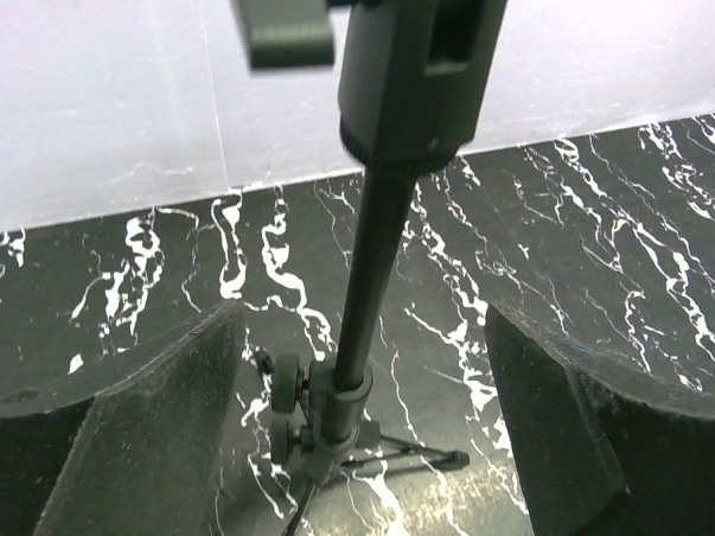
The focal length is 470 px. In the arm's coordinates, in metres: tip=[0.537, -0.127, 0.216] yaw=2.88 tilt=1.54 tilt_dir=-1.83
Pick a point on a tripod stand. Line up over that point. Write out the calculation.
Tripod stand: pixel (425, 23)
Spot straight below the gripper: (364, 311)
Error right in the picture ≈ -0.002 m
Error up in the picture ≈ -0.005 m (as if seen from straight overhead; perspective puts the point's pixel above the landing spot)
Picture right, in the arm's axes = (cos(yaw), sin(yaw)) = (cos(2.88), sin(2.88)) = (-0.966, 0.259)
Picture up, in the arm's axes = (-sin(yaw), cos(yaw)) = (-0.259, -0.966)
Move = error right × picture right + error up × picture up = -0.002 × (-0.966, 0.259) + (-0.005) × (-0.259, -0.966) = (0.003, 0.004) m
New position = tip + move = (0.537, -0.127) + (0.003, 0.004) = (0.540, -0.123) m
Length of the move = √(0.003² + 0.004²) = 0.005 m
Lined up before moving (within 0.02 m)? 0.005 < 0.02, so yes
